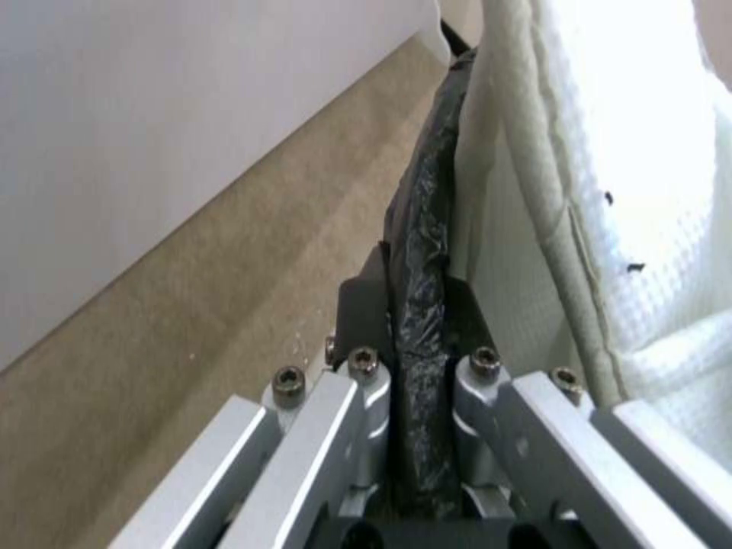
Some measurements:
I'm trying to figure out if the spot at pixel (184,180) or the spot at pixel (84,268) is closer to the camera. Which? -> spot at pixel (84,268)
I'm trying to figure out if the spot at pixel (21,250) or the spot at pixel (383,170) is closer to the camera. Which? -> spot at pixel (21,250)
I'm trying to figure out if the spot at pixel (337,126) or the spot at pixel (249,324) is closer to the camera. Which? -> spot at pixel (249,324)
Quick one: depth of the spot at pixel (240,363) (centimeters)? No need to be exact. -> 49
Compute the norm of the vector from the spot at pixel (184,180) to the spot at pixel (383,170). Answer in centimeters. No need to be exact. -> 44
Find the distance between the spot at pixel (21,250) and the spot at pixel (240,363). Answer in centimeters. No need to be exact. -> 24
